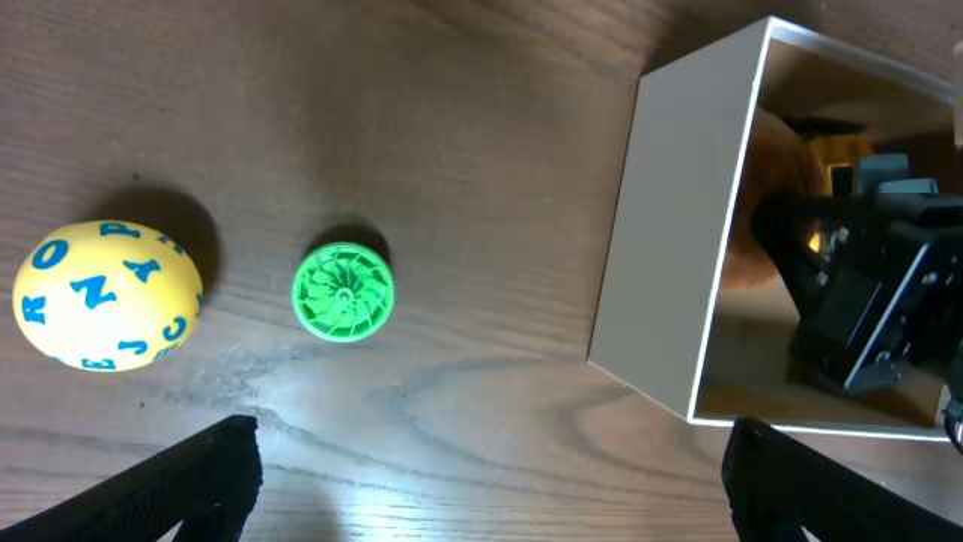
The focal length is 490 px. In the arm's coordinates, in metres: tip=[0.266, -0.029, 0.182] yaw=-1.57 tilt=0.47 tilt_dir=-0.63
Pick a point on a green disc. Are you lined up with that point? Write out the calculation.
Green disc: pixel (345, 289)
Going straight down, the gripper lands at: (389, 311)
Gap right in the picture ≈ -0.022 m
Gap up in the picture ≈ 0.012 m
Picture right, in the arm's axes = (cos(yaw), sin(yaw)) = (cos(-1.57), sin(-1.57)) = (0.001, -1.000)
Picture up, in the arm's axes = (-sin(yaw), cos(yaw)) = (1.000, 0.001)
Move = gap right * picture right + gap up * picture up = -0.022 * (0.001, -1.000) + 0.012 * (1.000, 0.001) = (0.012, 0.022) m
Goal = tip + move = (0.266, -0.029) + (0.012, 0.022) = (0.278, -0.007) m
Length of the move = sqrt(0.012^2 + 0.022^2) = 0.025 m
Lined up (within 0.02 m)? 0.025 >= 0.02, so no
